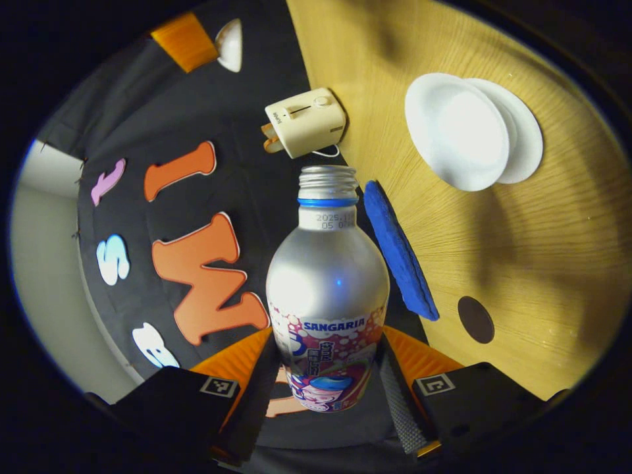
If I'm looking through this camera, how far away is the spot at pixel (298, 138)? I need it in mm. Answer: 408 mm.
In three-dimensional space, how far apart are the spot at pixel (354, 358) and the spot at pixel (298, 138)? I need it in mm. Answer: 448 mm.
Which is the closer of the two, the spot at pixel (354, 358) or the spot at pixel (442, 291)? Answer: The spot at pixel (354, 358).
Quick one: depth of the spot at pixel (496, 210)? I need it in mm. Answer: 145 mm.
hey which is further back, the spot at pixel (284, 109) or the spot at pixel (227, 135) Answer: The spot at pixel (227, 135).
